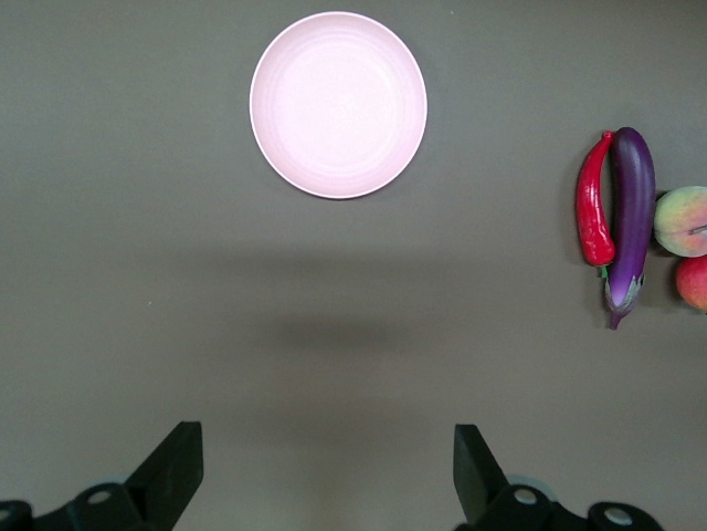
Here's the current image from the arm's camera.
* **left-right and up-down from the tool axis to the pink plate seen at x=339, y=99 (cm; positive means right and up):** (-1.0, 22.9)
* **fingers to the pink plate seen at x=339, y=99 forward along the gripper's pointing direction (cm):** 34.7
